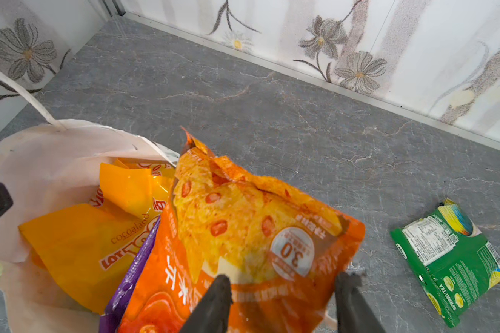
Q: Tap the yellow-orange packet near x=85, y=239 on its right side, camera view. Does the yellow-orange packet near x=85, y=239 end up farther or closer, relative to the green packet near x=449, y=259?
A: farther
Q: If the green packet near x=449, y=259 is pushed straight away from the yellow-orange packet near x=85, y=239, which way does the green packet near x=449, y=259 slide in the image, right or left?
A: right
